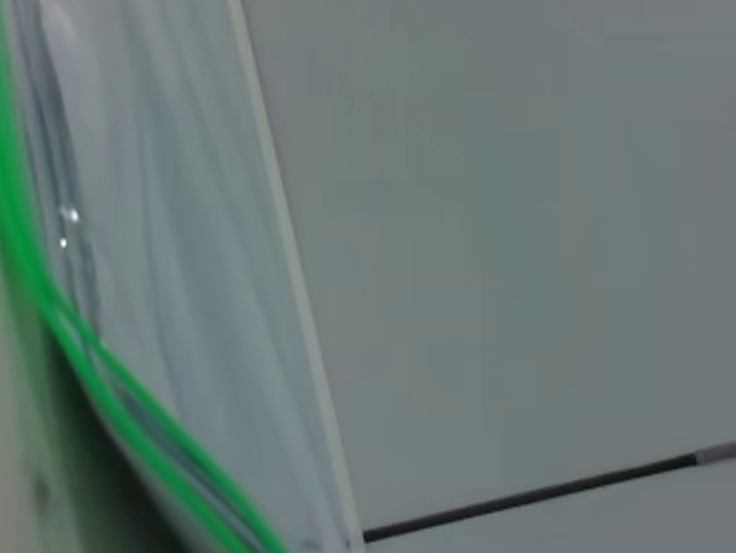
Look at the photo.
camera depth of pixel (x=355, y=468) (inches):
18
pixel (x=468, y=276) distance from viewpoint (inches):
18
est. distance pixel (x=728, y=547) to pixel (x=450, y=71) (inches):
7
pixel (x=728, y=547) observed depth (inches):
17
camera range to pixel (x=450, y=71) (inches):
19
